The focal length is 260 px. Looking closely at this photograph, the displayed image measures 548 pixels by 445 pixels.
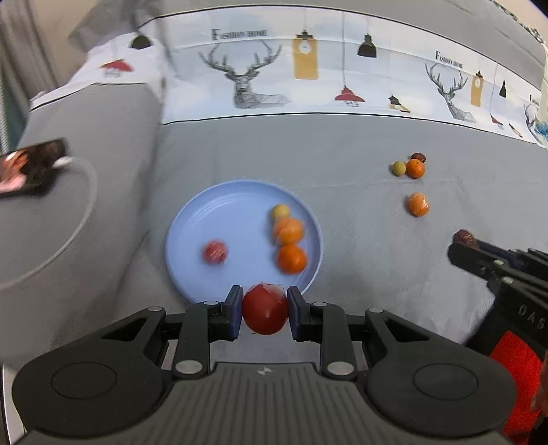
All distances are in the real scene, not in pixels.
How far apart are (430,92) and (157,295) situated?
84.0 cm

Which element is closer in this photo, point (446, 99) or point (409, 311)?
point (409, 311)

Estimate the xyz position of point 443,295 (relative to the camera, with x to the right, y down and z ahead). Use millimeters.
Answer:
(251, 106, 309)

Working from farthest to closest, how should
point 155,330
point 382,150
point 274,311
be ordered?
point 382,150 > point 274,311 > point 155,330

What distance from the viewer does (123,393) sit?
4.2cm

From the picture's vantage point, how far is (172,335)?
0.09 m

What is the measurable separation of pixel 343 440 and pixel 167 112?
59.8 centimetres

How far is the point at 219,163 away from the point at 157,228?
0.514ft

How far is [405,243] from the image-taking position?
1.176 ft

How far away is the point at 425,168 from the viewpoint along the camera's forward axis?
0.46m

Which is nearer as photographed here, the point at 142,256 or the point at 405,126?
the point at 142,256

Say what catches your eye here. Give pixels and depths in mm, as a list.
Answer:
- blue plate [191, 234]: 340 mm
- red tomato [264, 313]: 125 mm
- dark date [419, 157]: 442 mm

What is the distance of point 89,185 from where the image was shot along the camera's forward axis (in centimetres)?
22.9

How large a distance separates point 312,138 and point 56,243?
45.2cm

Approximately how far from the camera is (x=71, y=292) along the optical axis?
17.3 centimetres

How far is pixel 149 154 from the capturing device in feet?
1.11

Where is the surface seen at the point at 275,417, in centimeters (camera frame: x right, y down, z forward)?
(0.1, 4.1, 4.2)

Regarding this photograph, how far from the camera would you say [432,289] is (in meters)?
0.32
